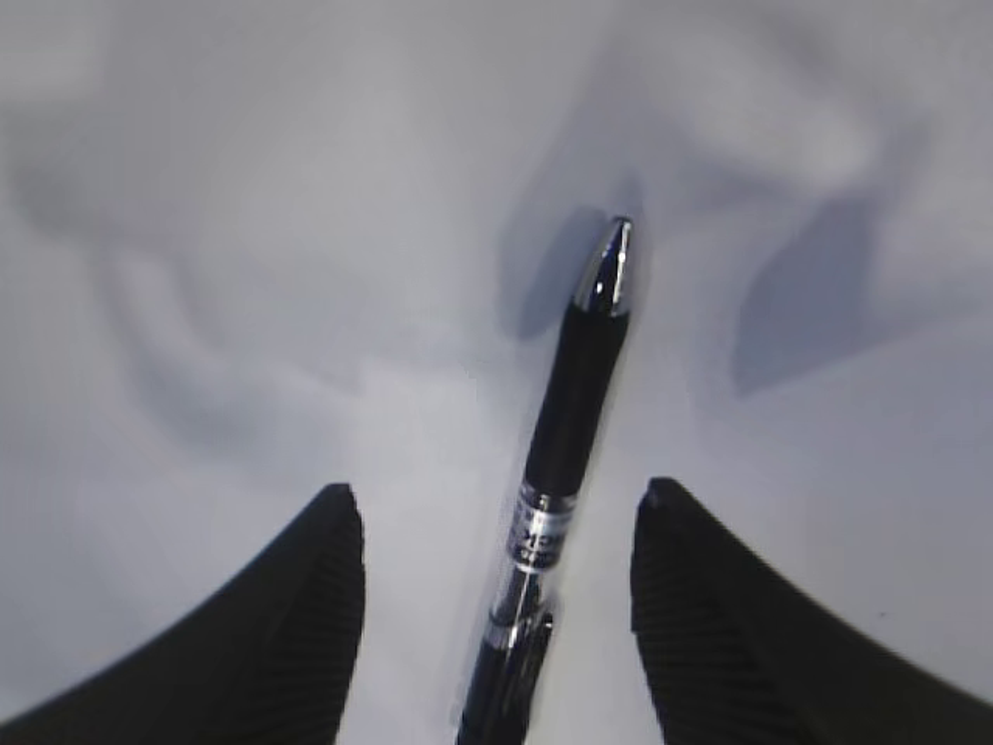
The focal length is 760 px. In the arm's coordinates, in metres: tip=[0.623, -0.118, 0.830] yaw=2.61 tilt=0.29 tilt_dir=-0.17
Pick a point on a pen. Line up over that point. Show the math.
Pen: at (562, 483)
Spot straight below the gripper: (534, 388)
Offset right in the picture ≈ 0.008 m
Offset up in the picture ≈ -0.012 m
Picture right, in the arm's axes = (cos(yaw), sin(yaw)) = (cos(2.61), sin(2.61)) = (-0.862, 0.507)
Picture up, in the arm's axes = (-sin(yaw), cos(yaw)) = (-0.507, -0.862)
Move = offset right × picture right + offset up × picture up = 0.008 × (-0.862, 0.507) + (-0.012) × (-0.507, -0.862) = (-0.001, 0.014) m
Target = tip + move = (0.623, -0.118) + (-0.001, 0.014) = (0.622, -0.104) m
Distance to move = √((-0.001)² + 0.014²) = 0.014 m
Lined up before moving (within 0.02 m)? 0.014 < 0.02, so yes
